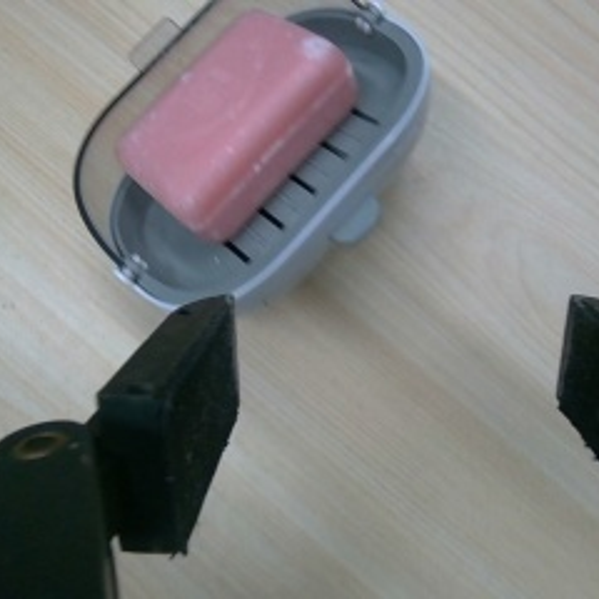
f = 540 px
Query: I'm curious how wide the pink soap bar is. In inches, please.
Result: 1.9
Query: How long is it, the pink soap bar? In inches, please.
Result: 3.0
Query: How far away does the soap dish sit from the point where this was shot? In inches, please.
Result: 6.9
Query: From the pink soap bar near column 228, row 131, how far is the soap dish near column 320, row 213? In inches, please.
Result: 1.6
